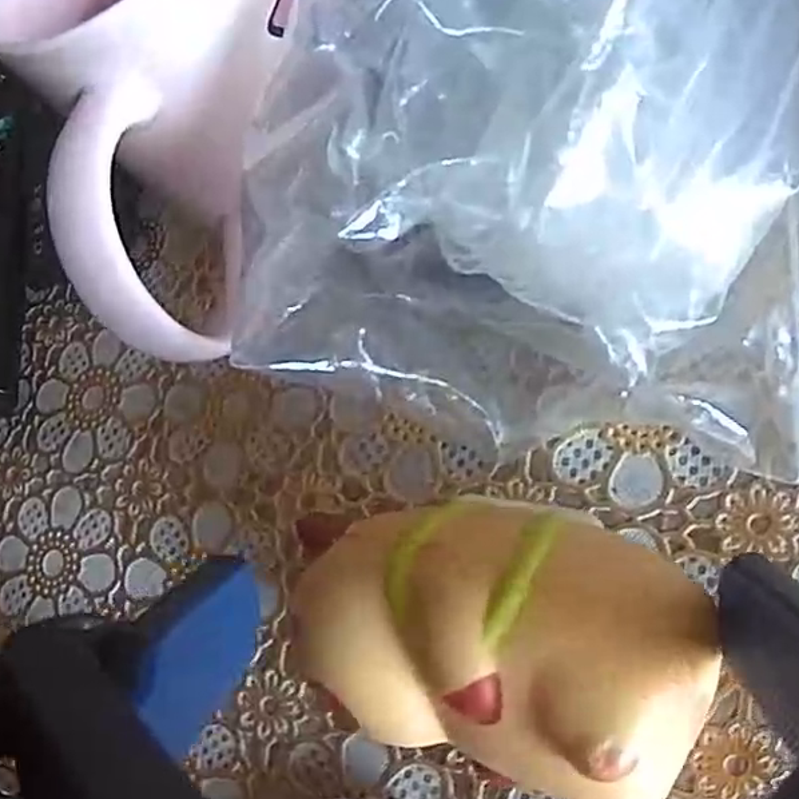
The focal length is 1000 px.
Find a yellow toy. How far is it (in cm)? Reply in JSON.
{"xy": [529, 639], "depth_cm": 13.1}
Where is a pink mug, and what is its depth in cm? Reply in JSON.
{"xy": [114, 11], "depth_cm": 16.6}
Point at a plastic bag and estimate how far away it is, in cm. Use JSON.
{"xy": [545, 193], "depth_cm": 14.6}
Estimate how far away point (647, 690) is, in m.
0.127
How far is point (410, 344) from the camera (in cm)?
19.0
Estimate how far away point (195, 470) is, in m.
0.234
